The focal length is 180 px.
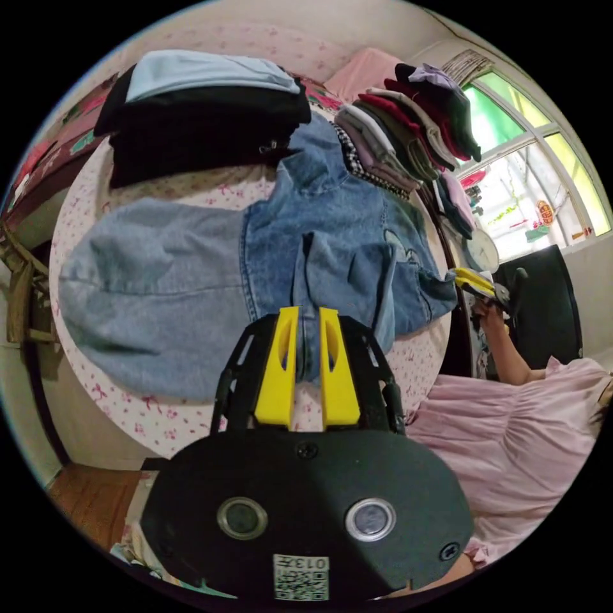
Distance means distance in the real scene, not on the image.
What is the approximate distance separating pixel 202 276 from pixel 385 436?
262 mm

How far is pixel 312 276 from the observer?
0.30m

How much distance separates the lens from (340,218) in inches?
13.74

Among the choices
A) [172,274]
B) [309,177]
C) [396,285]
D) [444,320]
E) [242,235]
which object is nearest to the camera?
[172,274]

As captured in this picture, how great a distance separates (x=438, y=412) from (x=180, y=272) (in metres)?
0.62

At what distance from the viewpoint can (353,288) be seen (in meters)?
0.33

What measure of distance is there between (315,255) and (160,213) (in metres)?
0.25

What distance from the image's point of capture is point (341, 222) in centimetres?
35.2

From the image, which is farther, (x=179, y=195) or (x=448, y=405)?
(x=448, y=405)

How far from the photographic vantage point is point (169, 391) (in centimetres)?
15.7

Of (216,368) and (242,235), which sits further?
(242,235)

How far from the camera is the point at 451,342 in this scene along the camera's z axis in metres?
0.63

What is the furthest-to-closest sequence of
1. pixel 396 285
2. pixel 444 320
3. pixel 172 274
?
pixel 444 320 > pixel 396 285 > pixel 172 274

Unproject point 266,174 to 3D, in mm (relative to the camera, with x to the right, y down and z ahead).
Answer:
(-88, -289, 311)

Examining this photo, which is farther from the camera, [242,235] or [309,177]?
[309,177]

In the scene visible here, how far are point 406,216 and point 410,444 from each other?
0.64 m

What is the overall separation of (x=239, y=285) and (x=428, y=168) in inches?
28.32

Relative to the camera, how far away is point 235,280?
0.801 ft

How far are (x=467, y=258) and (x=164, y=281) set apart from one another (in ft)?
4.55

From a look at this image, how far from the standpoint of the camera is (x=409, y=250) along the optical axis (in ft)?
1.59

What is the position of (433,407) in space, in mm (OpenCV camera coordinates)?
(339, 258, 379)

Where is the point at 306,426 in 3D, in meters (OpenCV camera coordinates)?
(-0.003, 0.190, 0.264)

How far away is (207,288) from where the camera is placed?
225 mm
